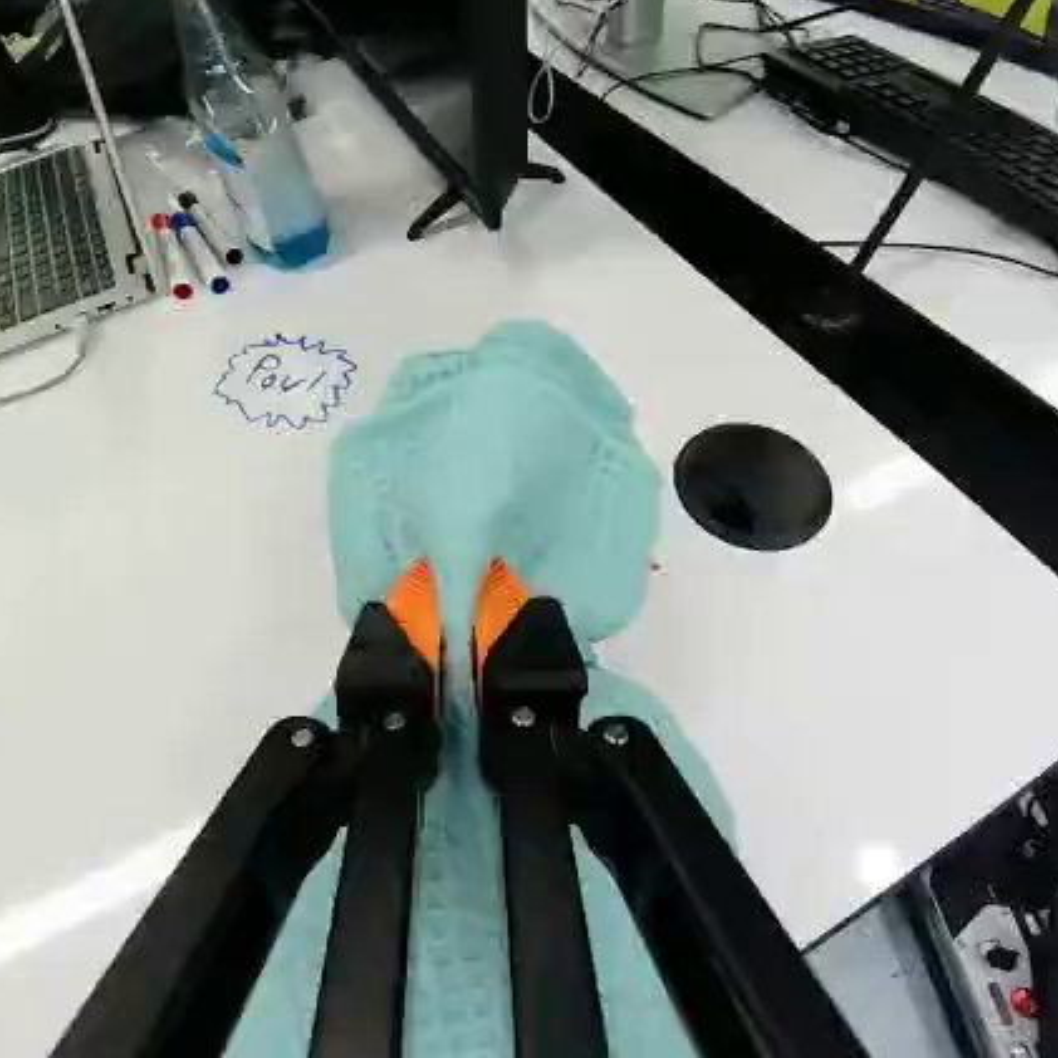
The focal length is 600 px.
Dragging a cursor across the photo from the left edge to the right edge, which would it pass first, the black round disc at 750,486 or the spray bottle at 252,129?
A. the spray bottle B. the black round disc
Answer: A.
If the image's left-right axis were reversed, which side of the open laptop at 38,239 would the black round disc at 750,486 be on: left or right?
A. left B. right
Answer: A.
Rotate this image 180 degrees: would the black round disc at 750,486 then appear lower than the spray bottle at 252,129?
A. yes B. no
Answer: B.
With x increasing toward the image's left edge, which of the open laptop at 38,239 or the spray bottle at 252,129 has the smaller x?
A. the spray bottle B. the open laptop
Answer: A.
